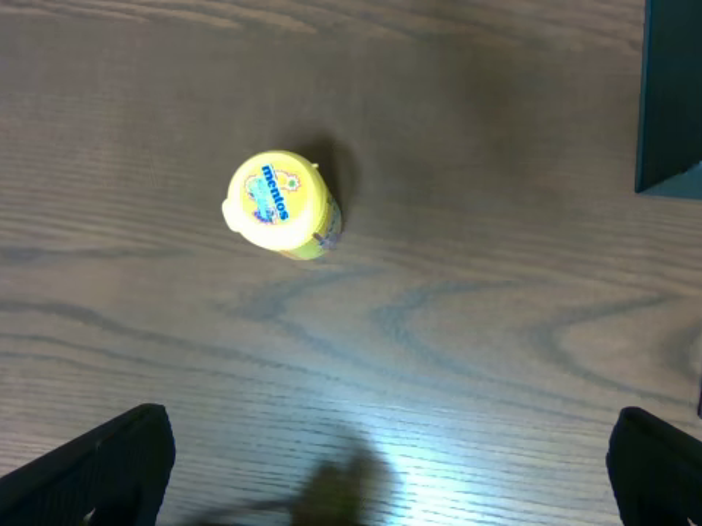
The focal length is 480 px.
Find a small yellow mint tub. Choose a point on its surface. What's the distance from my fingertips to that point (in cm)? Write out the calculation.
Where the fingertips would meet: at (382, 431), depth ≈ 9.5 cm
Small yellow mint tub: at (281, 209), depth ≈ 26.1 cm
Ahead = object depth - fingertip depth = 26.1 - 9.5 = 16.6 cm
Right of the fingertips ≈ -5.7 cm
Down from the fingertips ≈ -6.3 cm
Straight-line distance = √(ahead² + right² + down²) = √(16.6² + (-5.7)² + (-6.3)²) = 18.6 cm
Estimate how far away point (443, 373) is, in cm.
34.1
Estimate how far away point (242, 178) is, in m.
0.264
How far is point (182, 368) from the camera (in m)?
0.347
